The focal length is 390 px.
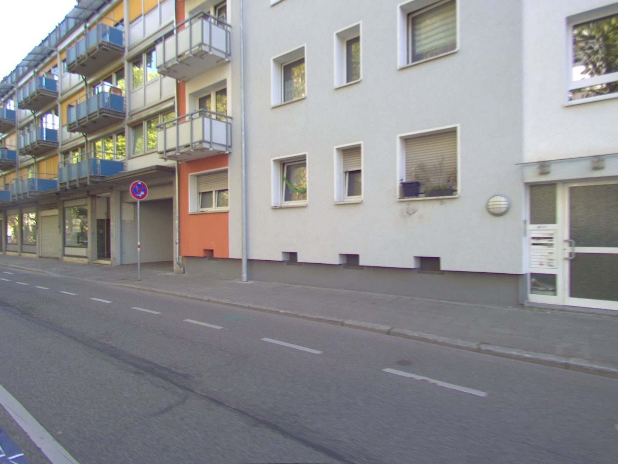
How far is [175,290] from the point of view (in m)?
10.3

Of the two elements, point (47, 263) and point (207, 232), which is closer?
point (207, 232)

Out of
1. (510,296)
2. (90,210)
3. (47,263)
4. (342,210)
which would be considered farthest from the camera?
(90,210)

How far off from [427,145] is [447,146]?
1.41 feet

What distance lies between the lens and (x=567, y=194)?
6920 mm

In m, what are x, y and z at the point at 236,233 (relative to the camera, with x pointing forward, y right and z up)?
(11.59, -2.21, -0.04)

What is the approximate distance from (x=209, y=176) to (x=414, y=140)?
23.6 feet

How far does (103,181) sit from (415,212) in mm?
13121

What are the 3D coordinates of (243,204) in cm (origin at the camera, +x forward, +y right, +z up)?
(1107, -191, 77)

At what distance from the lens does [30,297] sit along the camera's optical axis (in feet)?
31.4

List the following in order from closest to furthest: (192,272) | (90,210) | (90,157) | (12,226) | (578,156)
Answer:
(578,156)
(192,272)
(90,157)
(90,210)
(12,226)

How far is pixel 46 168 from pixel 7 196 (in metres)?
5.85

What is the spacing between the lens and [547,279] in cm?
714

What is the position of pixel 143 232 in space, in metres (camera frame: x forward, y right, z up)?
(18.33, -8.05, 0.00)

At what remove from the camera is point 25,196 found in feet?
68.9

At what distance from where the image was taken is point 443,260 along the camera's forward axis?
7754 mm

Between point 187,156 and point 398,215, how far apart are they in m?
7.27

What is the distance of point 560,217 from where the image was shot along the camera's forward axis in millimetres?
7000

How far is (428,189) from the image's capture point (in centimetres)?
802

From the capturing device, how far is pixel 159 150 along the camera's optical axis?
40.2ft

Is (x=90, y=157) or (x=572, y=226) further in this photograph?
(x=90, y=157)

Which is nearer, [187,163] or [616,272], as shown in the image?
[616,272]

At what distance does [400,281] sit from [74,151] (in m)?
19.6
